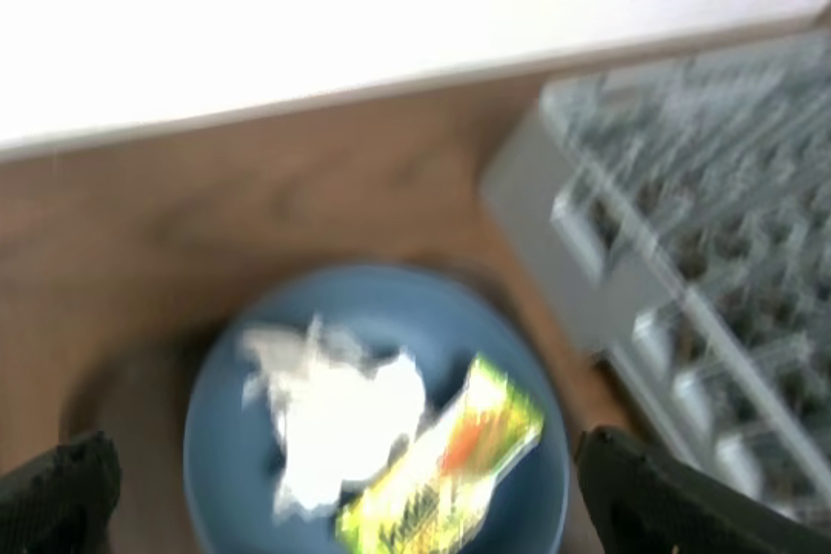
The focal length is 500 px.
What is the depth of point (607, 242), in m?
0.318
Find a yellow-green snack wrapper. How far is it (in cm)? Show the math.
Location: (414, 514)
Opposite edges: (409, 447), (484, 513)
Size in the image = sqrt((484 - 409)**2 + (513 - 447)**2) = 100 px
Real size ~ 5.2 cm
Distance from the camera = focal length * real size / size in the image = 500 * 5.2 / 100 = 26.0 cm
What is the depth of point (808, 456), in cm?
24.4
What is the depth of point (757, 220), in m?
0.446
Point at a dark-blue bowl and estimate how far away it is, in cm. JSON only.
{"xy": [400, 307], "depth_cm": 31.7}
